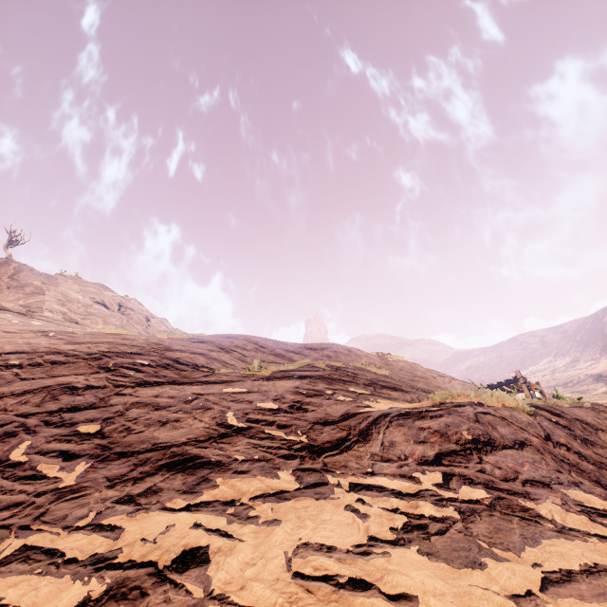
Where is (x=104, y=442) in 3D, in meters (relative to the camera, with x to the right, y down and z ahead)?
(-3.03, 2.12, 4.62)

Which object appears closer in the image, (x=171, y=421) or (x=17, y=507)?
(x=17, y=507)

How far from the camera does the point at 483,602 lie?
1.82 metres

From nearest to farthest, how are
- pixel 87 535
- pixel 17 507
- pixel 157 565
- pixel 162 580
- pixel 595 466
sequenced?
pixel 162 580 → pixel 157 565 → pixel 87 535 → pixel 17 507 → pixel 595 466

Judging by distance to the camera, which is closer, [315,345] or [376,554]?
[376,554]

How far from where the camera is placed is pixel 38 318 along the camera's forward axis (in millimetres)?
19812

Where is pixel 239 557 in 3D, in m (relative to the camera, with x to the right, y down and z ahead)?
(-0.47, 1.85, 2.22)

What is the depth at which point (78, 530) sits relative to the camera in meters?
2.72

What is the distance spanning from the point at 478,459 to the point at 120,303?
3459cm

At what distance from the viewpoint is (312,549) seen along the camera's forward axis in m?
2.30

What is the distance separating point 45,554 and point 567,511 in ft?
15.6

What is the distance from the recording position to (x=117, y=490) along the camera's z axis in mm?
3406

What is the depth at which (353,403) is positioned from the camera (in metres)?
6.35

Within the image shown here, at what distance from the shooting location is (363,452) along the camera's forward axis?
4.24 metres

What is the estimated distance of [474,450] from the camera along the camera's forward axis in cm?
404

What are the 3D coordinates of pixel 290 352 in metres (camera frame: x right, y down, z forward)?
(-0.59, 2.25, 14.00)

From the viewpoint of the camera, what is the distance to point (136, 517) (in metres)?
2.90

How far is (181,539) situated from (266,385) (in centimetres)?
467

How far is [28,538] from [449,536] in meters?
3.58

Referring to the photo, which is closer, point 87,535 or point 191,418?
point 87,535

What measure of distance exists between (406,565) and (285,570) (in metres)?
0.84

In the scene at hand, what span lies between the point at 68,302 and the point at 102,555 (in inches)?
1161

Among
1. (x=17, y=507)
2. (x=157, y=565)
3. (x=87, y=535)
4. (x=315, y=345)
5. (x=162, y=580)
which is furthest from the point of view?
(x=315, y=345)
